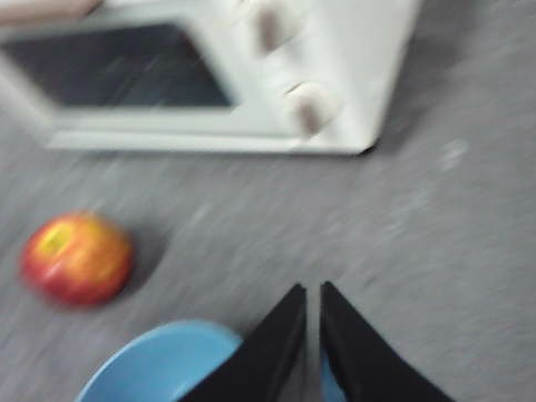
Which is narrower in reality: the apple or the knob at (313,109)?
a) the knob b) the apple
a) the knob
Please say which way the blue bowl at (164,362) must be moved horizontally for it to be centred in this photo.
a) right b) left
a) right
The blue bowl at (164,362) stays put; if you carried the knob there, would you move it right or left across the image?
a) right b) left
b) left
